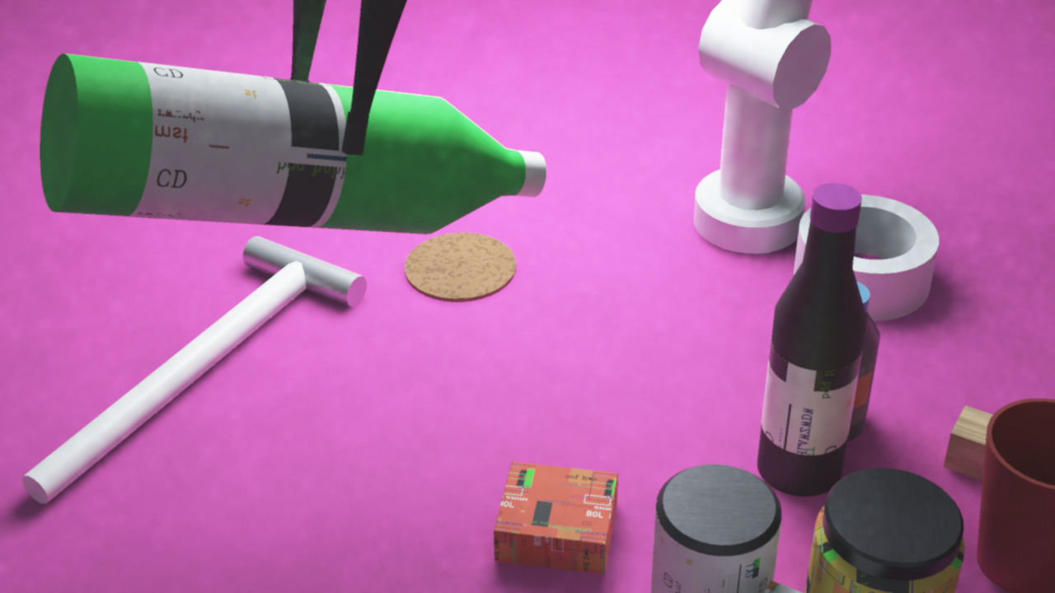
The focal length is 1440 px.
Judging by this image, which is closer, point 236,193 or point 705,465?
point 236,193

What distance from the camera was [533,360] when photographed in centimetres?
112.6

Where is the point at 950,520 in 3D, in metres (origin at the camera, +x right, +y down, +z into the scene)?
(0.248, 0.131, 0.844)

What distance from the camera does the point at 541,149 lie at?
1.373 metres

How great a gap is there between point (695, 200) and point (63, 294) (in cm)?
54.2

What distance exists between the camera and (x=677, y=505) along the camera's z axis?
84.8 centimetres

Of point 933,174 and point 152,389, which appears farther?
point 933,174

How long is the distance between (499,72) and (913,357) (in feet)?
1.871

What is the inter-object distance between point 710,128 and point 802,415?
0.502 metres

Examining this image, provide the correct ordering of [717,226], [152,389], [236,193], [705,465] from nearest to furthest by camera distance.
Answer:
[236,193] → [705,465] → [152,389] → [717,226]

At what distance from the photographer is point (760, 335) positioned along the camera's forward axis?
1.146m

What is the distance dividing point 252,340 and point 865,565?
0.537 m

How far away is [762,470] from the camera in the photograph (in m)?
1.016

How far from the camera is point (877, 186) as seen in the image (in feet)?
4.311

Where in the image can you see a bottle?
(815,354)

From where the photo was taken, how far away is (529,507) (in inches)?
37.76

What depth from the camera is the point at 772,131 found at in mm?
1179

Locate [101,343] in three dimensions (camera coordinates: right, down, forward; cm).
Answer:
(-33.9, 3.8, 114.9)
